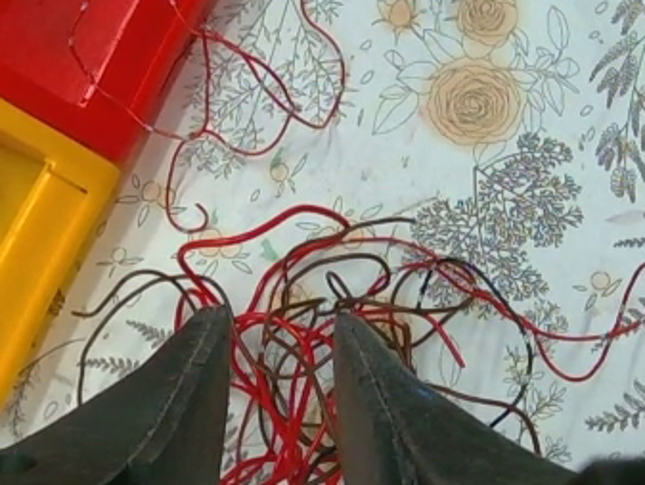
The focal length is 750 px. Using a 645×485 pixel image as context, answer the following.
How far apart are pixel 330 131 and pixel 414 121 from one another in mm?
37

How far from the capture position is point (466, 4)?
335mm

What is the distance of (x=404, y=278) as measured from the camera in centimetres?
31.2

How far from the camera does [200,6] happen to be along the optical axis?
1.055 ft

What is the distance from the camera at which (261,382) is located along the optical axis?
0.310 meters

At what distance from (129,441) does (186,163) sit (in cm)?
26.3

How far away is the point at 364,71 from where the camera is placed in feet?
1.096

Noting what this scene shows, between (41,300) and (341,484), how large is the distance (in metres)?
0.142

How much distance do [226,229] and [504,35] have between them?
0.483 feet

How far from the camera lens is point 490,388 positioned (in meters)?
0.301

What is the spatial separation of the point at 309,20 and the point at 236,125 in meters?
0.059

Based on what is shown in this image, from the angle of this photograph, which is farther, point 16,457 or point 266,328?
point 266,328

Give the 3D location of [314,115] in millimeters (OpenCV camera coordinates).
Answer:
(-4, -56, 332)

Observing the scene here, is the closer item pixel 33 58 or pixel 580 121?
pixel 580 121

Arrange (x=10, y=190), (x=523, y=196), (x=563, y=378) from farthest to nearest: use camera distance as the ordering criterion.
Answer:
(x=10, y=190) → (x=523, y=196) → (x=563, y=378)

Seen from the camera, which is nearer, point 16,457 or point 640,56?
point 16,457

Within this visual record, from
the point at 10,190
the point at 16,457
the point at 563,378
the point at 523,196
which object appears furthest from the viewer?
the point at 10,190

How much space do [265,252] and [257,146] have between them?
0.048 metres

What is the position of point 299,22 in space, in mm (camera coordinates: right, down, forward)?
(-11, -101, 343)

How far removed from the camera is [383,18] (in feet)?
1.110

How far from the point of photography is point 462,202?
0.317 meters

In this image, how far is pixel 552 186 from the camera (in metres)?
0.314

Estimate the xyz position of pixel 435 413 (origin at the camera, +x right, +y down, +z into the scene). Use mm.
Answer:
(14, 21, 94)
